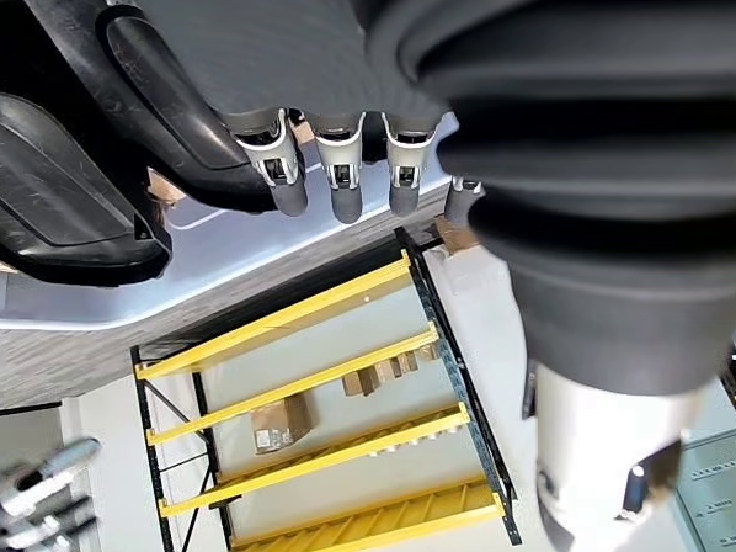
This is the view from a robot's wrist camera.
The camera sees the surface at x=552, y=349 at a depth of 7 centimeters.
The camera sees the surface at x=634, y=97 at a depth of 5 centimeters.
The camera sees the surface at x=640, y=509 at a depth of 7 centimeters.
